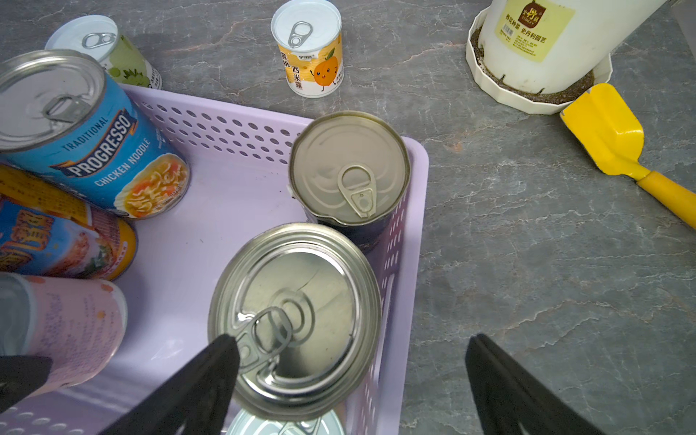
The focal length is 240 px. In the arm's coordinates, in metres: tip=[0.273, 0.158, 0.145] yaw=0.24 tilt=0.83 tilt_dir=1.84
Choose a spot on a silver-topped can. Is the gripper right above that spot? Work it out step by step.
Silver-topped can: at (349, 157)
Where the gripper would land: (352, 343)
Error right in the image ≈ -0.002 m
Error up in the image ≈ 0.096 m
Image right, in the arm's axes = (cos(yaw), sin(yaw)) = (cos(0.24), sin(0.24)) = (0.971, 0.238)
Image up, in the arm's axes = (-sin(yaw), cos(yaw)) = (-0.238, 0.971)
Move = error right × image right + error up × image up = -0.002 × (0.971, 0.238) + 0.096 × (-0.238, 0.971) = (-0.025, 0.093) m
Goal = tip + move = (0.273, 0.158) + (-0.025, 0.093) = (0.248, 0.251) m
Distance to move = √((-0.025)² + 0.093²) = 0.096 m
Lined up (within 0.02 m)? 0.096 ≥ 0.02, so no
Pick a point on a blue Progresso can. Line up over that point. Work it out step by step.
Blue Progresso can: at (78, 135)
Where the gripper would land: (352, 343)
Error right in the image ≈ -0.187 m
Error up in the image ≈ 0.116 m
Image right, in the arm's axes = (cos(yaw), sin(yaw)) = (cos(0.24), sin(0.24)) = (0.971, 0.238)
Image up, in the arm's axes = (-sin(yaw), cos(yaw)) = (-0.238, 0.971)
Move = error right × image right + error up × image up = -0.187 × (0.971, 0.238) + 0.116 × (-0.238, 0.971) = (-0.209, 0.068) m
Goal = tip + move = (0.273, 0.158) + (-0.209, 0.068) = (0.064, 0.226) m
Distance to move = √((-0.209)² + 0.068²) = 0.220 m
Lined up before the move (within 0.02 m)? 0.220 ≥ 0.02, so no
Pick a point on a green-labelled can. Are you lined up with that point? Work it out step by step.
Green-labelled can: at (92, 35)
Where the gripper would land: (352, 343)
Error right in the image ≈ -0.280 m
Error up in the image ≈ 0.267 m
Image right, in the arm's axes = (cos(yaw), sin(yaw)) = (cos(0.24), sin(0.24)) = (0.971, 0.238)
Image up, in the arm's axes = (-sin(yaw), cos(yaw)) = (-0.238, 0.971)
Move = error right × image right + error up × image up = -0.280 × (0.971, 0.238) + 0.267 × (-0.238, 0.971) = (-0.335, 0.193) m
Goal = tip + move = (0.273, 0.158) + (-0.335, 0.193) = (-0.062, 0.351) m
Distance to move = √((-0.335)² + 0.193²) = 0.387 m
Lined up (within 0.02 m)? 0.387 ≥ 0.02, so no
